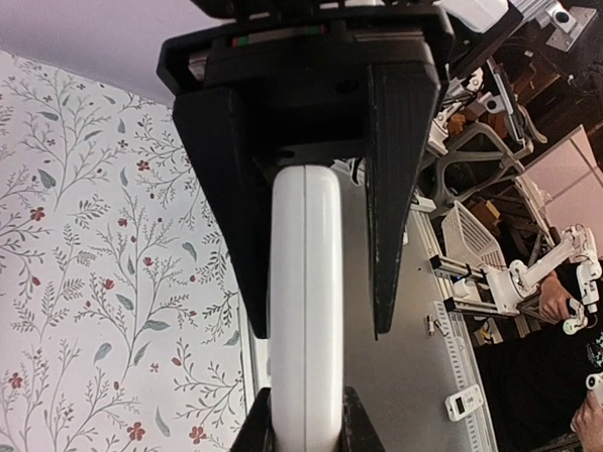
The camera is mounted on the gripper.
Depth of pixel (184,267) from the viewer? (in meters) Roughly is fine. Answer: 0.39 m
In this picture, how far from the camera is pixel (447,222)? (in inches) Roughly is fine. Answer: 44 in
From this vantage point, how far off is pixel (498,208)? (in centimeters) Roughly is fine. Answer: 297 cm
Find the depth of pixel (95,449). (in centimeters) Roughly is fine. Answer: 23 cm
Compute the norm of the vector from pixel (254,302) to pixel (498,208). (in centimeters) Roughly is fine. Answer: 346 cm
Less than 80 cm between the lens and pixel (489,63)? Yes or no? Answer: yes
